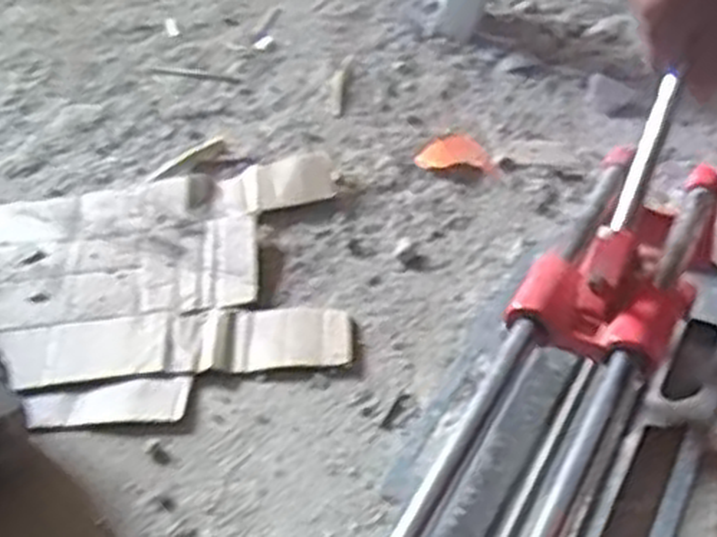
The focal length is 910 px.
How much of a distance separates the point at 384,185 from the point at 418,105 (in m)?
0.124

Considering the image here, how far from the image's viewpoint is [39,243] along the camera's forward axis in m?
0.718

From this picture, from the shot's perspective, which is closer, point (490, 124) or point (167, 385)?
point (167, 385)

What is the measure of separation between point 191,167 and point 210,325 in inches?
7.68

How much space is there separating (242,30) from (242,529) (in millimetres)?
615

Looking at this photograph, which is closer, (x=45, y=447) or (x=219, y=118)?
(x=45, y=447)

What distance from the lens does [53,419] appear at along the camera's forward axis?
1.924ft

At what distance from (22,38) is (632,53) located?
64.9 cm

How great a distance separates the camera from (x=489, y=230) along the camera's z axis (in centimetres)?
70.1

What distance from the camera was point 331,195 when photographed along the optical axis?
2.411 ft

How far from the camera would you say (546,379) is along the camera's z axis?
552 millimetres

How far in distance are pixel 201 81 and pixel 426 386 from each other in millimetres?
456

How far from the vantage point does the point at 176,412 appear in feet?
1.907

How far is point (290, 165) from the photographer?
75.2cm

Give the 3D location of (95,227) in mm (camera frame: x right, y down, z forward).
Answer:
(-210, -33, 725)

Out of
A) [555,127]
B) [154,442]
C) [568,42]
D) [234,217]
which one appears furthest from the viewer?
[568,42]

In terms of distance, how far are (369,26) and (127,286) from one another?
1.414 ft

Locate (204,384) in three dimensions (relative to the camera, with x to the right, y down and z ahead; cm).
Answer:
(-10.2, 7.6, 60.0)

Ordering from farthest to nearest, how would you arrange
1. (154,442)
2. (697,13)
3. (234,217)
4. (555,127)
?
(555,127), (234,217), (154,442), (697,13)

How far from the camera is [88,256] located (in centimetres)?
69.9

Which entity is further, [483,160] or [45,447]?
[483,160]

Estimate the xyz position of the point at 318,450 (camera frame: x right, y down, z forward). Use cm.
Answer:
(-2.5, 11.1, 55.7)

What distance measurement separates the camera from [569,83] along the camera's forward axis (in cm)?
84.4
